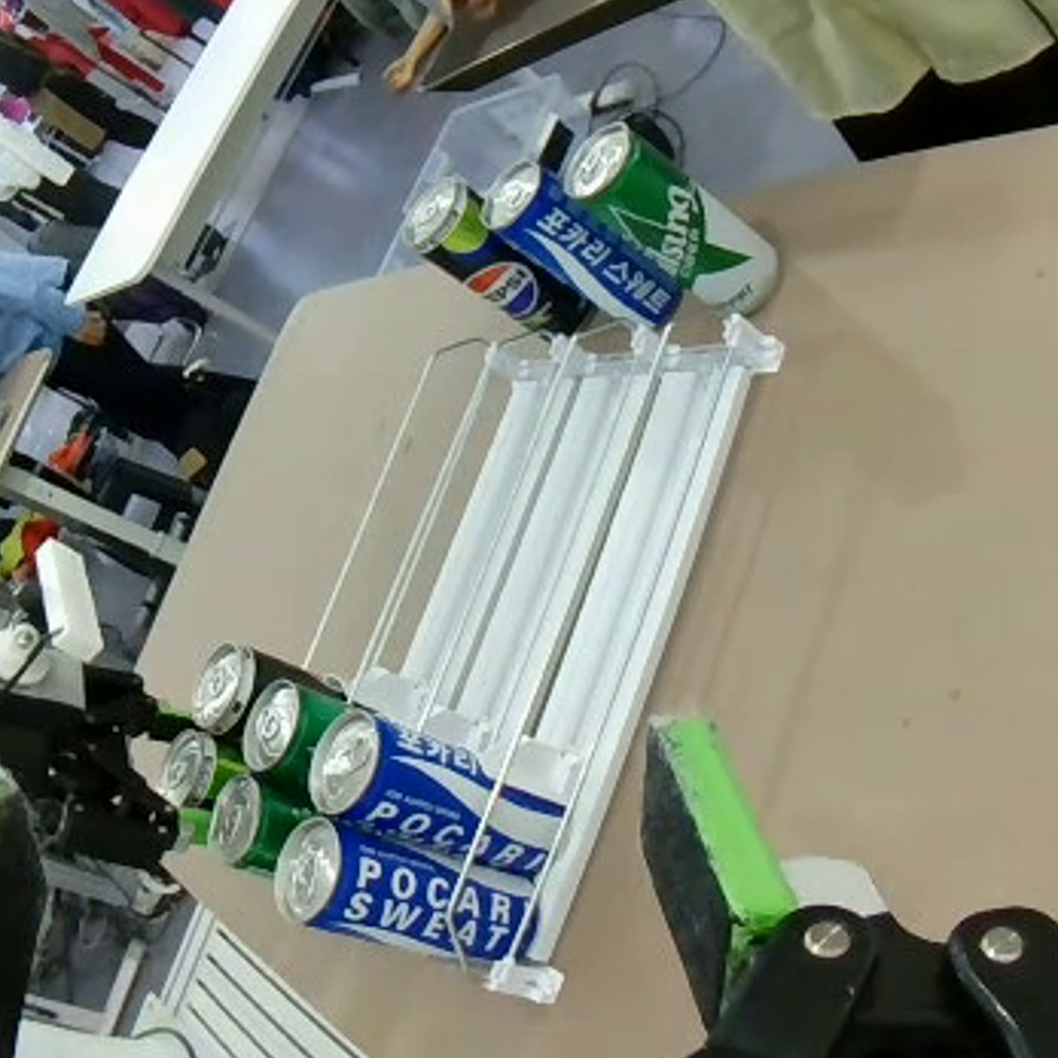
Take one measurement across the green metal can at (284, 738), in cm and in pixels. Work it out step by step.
Physical span ~ 5.3 cm
Edges: (267, 778), (308, 686)
Apparent span = sqrt((308 - 267)**2 + (778 - 686)**2) = 101 px
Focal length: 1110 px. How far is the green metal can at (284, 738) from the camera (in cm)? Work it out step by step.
Distance from the camera = focal length * physical span / apparent span = 1110 * 5.3 / 101 = 58.2 cm
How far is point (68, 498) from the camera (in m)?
2.621
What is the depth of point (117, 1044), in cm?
96.8
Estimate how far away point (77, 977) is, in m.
2.891
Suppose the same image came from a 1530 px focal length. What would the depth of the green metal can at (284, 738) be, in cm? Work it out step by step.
Distance from the camera = focal length * physical span / apparent span = 1530 * 5.3 / 101 = 80.3 cm
